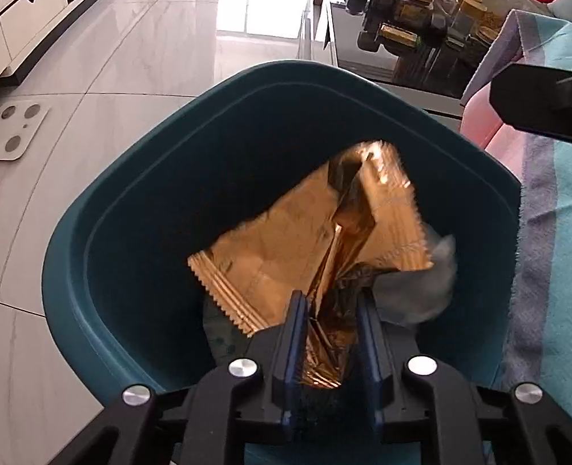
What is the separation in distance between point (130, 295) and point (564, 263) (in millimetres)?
184

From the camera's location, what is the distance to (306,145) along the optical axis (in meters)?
0.212

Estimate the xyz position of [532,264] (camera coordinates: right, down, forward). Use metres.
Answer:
(0.094, 0.014, 0.111)

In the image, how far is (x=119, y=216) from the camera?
0.140 metres

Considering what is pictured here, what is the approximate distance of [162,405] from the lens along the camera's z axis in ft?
0.229

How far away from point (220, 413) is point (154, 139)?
0.411 ft

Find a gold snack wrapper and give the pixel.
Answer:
(310,241)

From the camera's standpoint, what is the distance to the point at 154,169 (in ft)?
0.482

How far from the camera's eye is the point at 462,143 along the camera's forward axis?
17.5 cm

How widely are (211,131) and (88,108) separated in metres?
1.170

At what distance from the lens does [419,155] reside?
0.629 ft

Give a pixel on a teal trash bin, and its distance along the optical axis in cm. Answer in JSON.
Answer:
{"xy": [111, 241], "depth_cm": 13.9}

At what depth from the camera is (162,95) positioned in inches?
43.82

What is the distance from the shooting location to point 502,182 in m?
0.169

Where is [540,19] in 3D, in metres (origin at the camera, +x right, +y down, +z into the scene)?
(0.257, -0.220, 0.240)

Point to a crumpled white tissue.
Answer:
(418, 292)

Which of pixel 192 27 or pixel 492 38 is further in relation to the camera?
pixel 192 27

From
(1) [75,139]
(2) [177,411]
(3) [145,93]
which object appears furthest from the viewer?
(3) [145,93]

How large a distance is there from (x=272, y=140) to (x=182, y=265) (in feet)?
0.294

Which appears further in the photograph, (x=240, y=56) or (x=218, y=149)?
(x=240, y=56)
